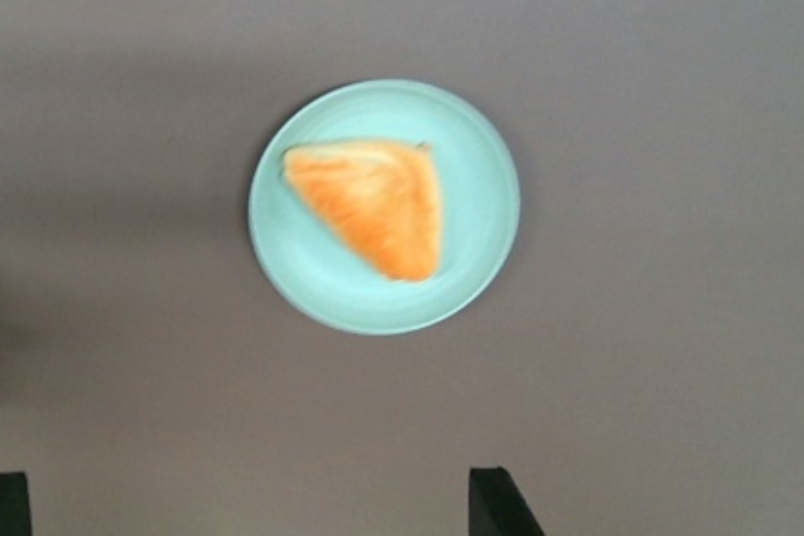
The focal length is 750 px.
> Is nudging the triangular pastry at pixel (375, 187) to the left in the camera frame the way to close the gap between it and the gripper?
Yes.
> If the triangular pastry at pixel (375, 187) slid straight away from the gripper, which way would it move across this image, left or right?
Right.
